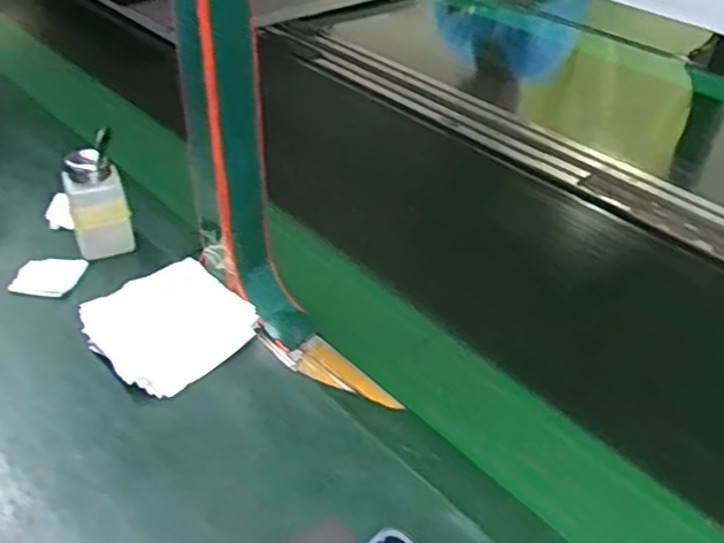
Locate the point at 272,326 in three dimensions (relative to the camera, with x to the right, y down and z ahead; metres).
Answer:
(-0.078, 0.048, 0.640)

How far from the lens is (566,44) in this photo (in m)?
1.866

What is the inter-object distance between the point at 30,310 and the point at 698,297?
2.233 ft

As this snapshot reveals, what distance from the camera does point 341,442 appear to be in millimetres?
554

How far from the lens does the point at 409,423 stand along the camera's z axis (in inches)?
22.59

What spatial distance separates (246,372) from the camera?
61.2cm

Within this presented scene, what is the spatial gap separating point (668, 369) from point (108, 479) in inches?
25.63

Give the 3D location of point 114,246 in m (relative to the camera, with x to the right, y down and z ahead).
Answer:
(-0.236, -0.024, 0.703)

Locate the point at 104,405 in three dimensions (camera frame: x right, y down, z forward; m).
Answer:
(-0.202, 0.105, 0.577)

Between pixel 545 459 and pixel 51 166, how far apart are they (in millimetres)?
562

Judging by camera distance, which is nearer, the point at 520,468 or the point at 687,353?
the point at 520,468

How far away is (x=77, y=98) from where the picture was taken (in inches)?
28.74

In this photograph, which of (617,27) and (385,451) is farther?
(617,27)

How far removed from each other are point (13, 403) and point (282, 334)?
0.715 feet

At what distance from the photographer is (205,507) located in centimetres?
50.9

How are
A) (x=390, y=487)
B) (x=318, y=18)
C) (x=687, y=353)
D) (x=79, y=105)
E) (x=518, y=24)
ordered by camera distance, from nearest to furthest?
(x=390, y=487) → (x=79, y=105) → (x=687, y=353) → (x=318, y=18) → (x=518, y=24)

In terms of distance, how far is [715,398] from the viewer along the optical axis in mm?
869

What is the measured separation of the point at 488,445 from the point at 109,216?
40.1 centimetres

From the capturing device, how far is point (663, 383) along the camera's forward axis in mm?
884

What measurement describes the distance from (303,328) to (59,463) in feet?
0.742

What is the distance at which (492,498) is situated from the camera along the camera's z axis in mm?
529

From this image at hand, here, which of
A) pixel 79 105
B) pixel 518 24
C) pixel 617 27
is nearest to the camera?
pixel 79 105
